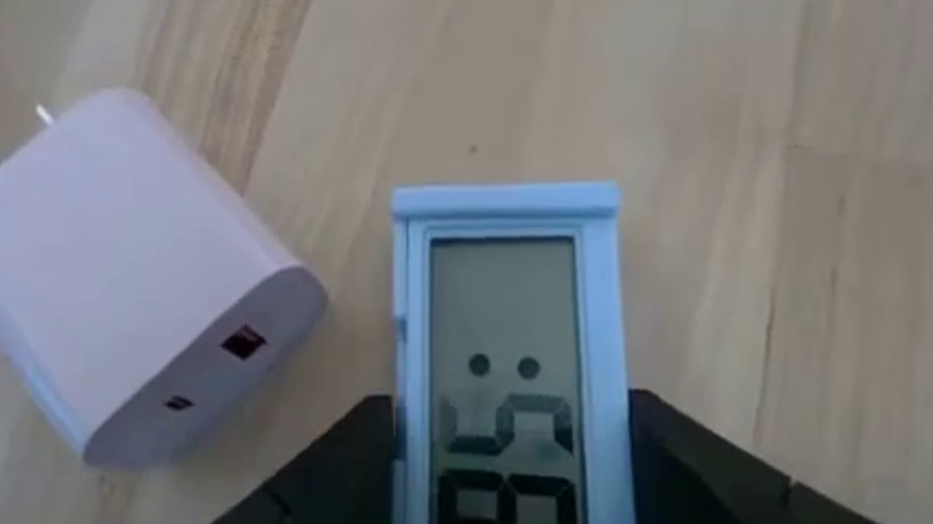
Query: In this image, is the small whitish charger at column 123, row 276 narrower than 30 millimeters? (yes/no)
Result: no
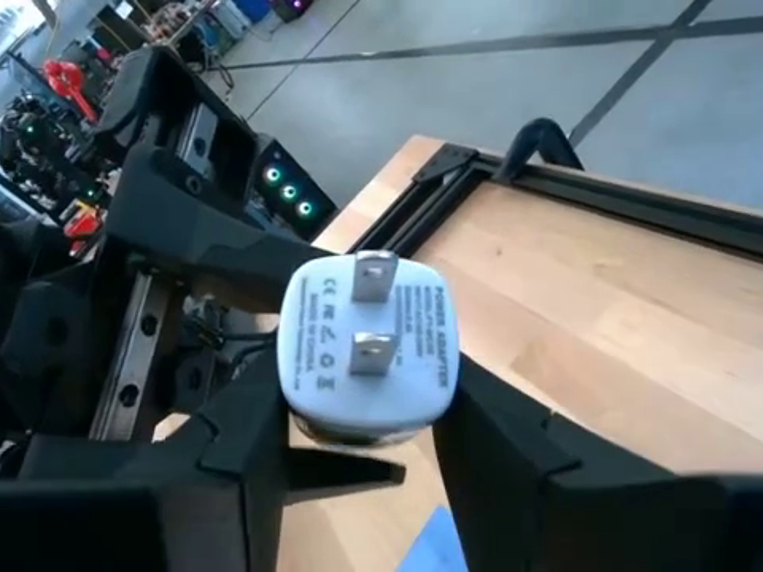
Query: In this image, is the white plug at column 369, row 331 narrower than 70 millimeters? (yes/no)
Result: yes
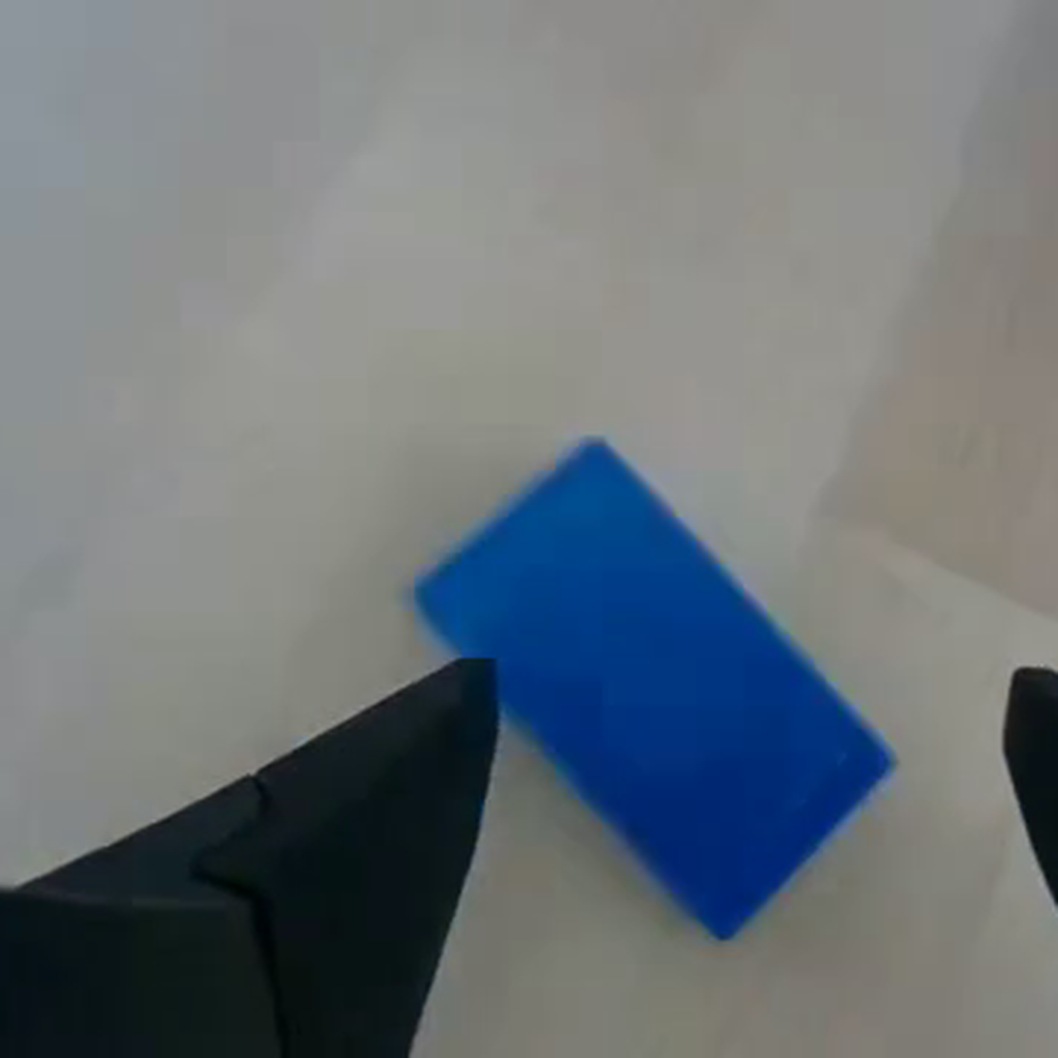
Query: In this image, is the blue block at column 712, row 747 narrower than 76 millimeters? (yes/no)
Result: yes
